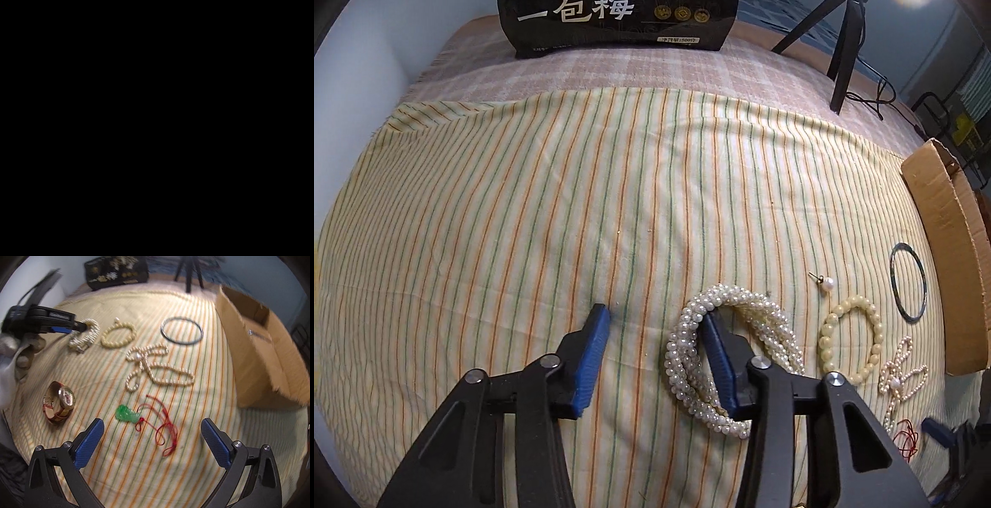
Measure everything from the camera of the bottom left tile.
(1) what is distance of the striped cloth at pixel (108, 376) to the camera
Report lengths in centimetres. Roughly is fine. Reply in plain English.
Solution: From the lens, the striped cloth at pixel (108, 376) is about 15 cm away.
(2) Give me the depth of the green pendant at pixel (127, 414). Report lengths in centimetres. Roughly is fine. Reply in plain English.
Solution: The green pendant at pixel (127, 414) appears at a camera distance of 13 cm.
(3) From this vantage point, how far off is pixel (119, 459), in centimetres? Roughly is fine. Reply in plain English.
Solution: The range from the camera to pixel (119, 459) is 11 cm.
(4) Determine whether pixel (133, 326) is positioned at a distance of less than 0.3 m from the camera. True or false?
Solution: true
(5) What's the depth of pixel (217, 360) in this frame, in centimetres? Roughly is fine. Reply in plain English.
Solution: Along the camera's viewing axis, pixel (217, 360) is 15 cm out.
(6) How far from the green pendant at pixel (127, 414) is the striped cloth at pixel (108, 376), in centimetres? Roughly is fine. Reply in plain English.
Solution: The Euclidean distance from the striped cloth at pixel (108, 376) to the green pendant at pixel (127, 414) measures 6 cm.
